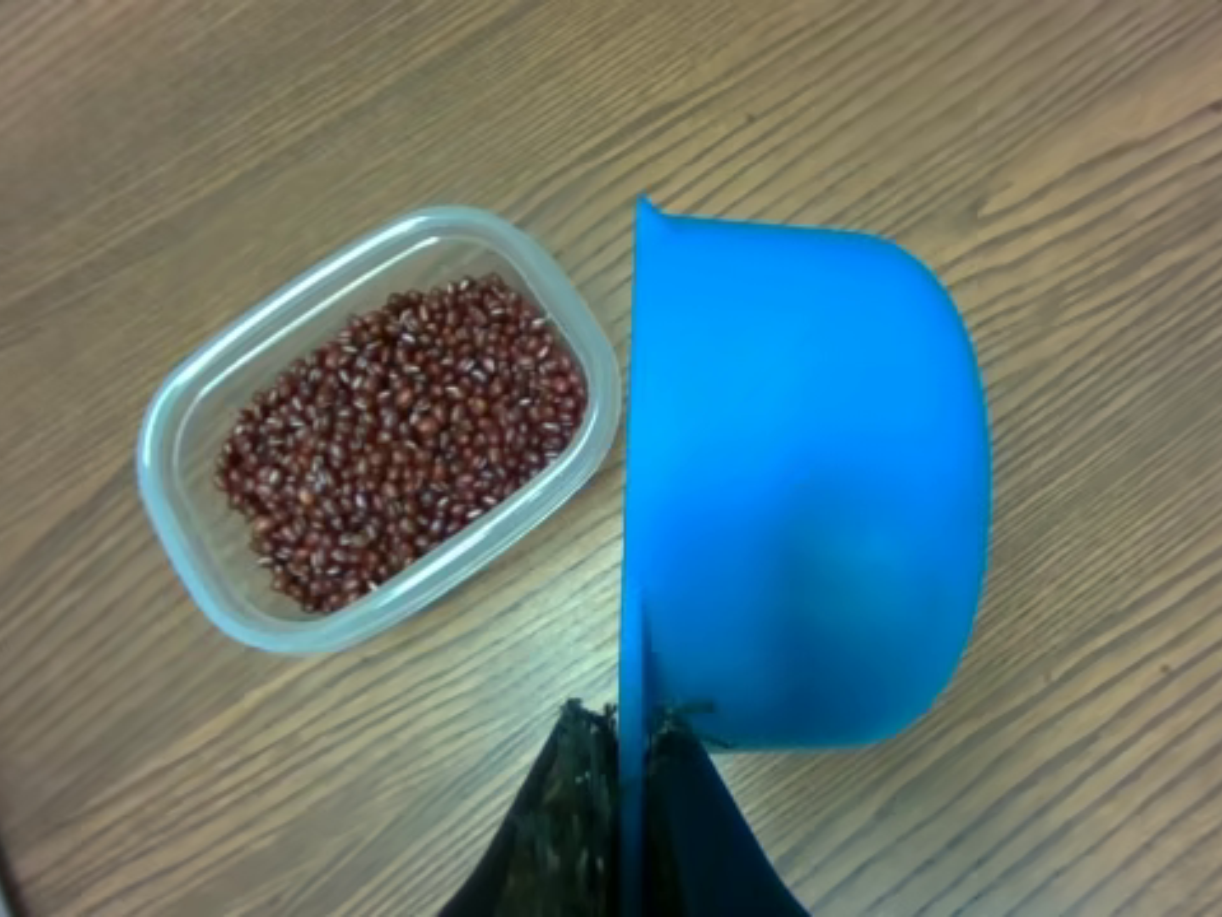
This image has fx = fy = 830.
Query: Would you say the bowl located at column 444, row 243 is wider than 40 centimeters? Write 1 for yes and 0 for no.
Result: 0
Query: How far off is the bowl located at column 444, row 243 from whoever took this picture?
Result: 29.9 centimeters
